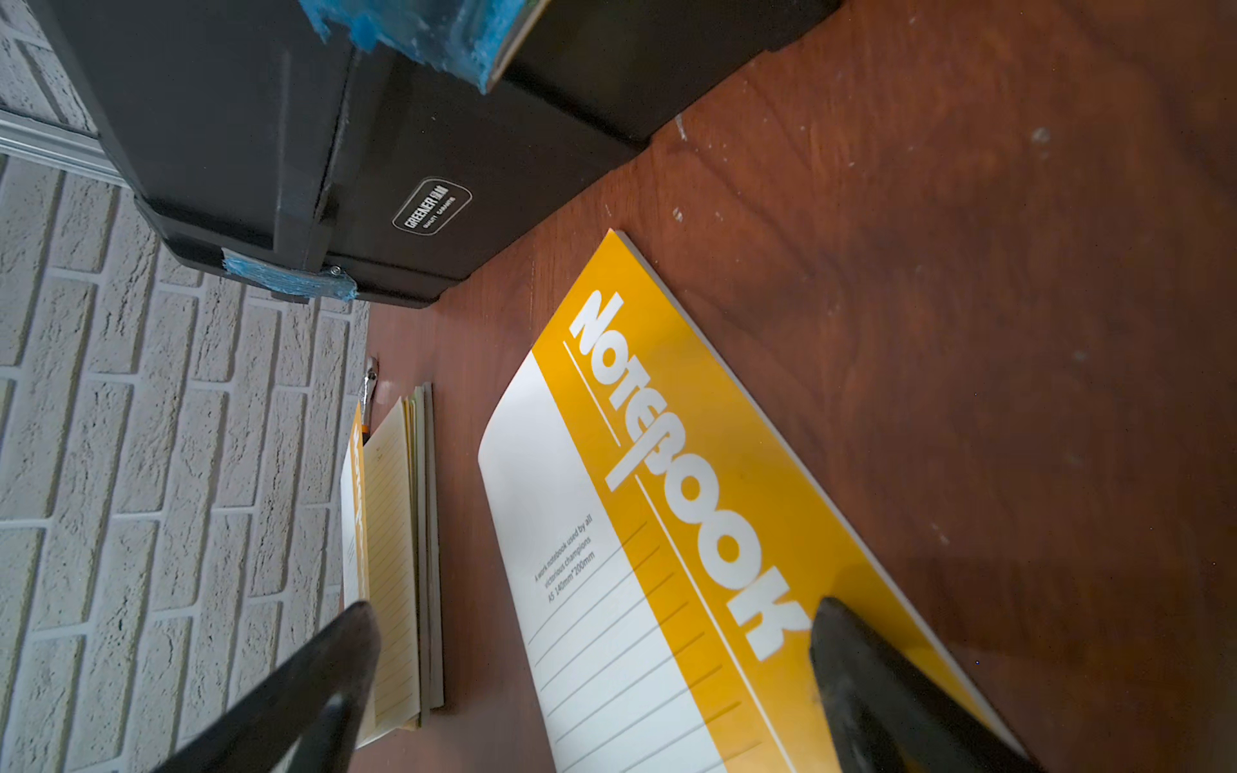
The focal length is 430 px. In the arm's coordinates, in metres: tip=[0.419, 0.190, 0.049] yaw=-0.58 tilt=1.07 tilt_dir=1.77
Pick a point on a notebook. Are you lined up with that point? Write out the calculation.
Notebook: at (676, 543)
Spot straight below the gripper: (718, 597)
Gap right in the image ≈ -0.015 m
Gap up in the image ≈ 0.012 m
Image right, in the arm's axes = (cos(yaw), sin(yaw)) = (cos(-0.58), sin(-0.58)) = (0.836, -0.548)
Image up, in the arm's axes = (-sin(yaw), cos(yaw)) = (0.548, 0.836)
Move = gap right * image right + gap up * image up = -0.015 * (0.836, -0.548) + 0.012 * (0.548, 0.836) = (-0.006, 0.018) m
Target = tip + move = (0.419, 0.190) + (-0.006, 0.018) = (0.413, 0.208) m
Distance to move = sqrt((-0.006)^2 + 0.018^2) = 0.019 m
Lined up (within 0.02 m)? 0.019 < 0.02, so yes
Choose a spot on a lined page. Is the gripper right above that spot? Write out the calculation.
Lined page: at (388, 492)
Spot straight below the gripper: (718, 597)
Gap right in the image ≈ -0.286 m
Gap up in the image ≈ 0.019 m
Image right, in the arm's axes = (cos(yaw), sin(yaw)) = (cos(-0.58), sin(-0.58)) = (0.836, -0.548)
Image up, in the arm's axes = (-sin(yaw), cos(yaw)) = (0.548, 0.836)
Move = gap right * image right + gap up * image up = -0.286 * (0.836, -0.548) + 0.019 * (0.548, 0.836) = (-0.229, 0.173) m
Target = tip + move = (0.419, 0.190) + (-0.229, 0.173) = (0.190, 0.363) m
Distance to move = sqrt((-0.229)^2 + 0.173^2) = 0.287 m
Lined up (within 0.02 m)? 0.287 >= 0.02, so no
